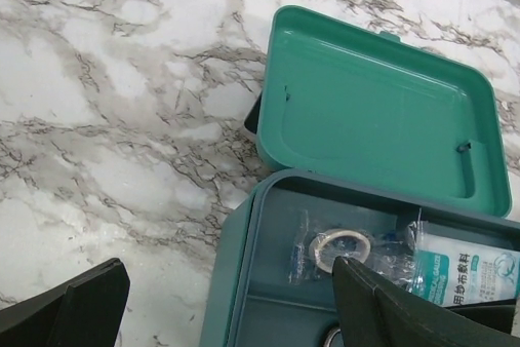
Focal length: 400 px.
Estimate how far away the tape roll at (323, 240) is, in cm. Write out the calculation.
Real size ≈ 3.8 cm
Edge pixels: (312, 257), (367, 238)
Size in the image = √((367 - 312)² + (257 - 238)²) = 58 px
Distance = focal length × real size / size in the image = 400 × 3.8 / 58 = 26.2 cm
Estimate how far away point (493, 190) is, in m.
0.333
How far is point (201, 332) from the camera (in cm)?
35.7
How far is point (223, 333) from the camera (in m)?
0.246
